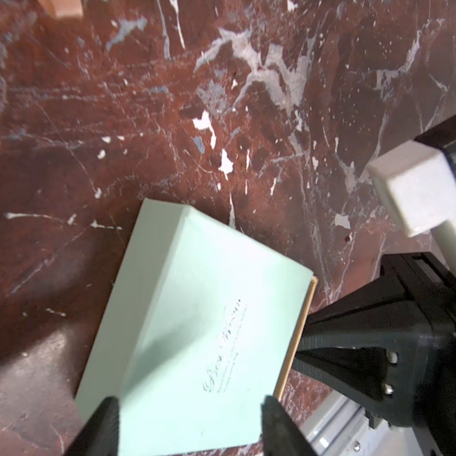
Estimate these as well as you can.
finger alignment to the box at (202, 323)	right: 0.5 centimetres and up: 1.1 centimetres
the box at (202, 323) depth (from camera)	11.6 centimetres
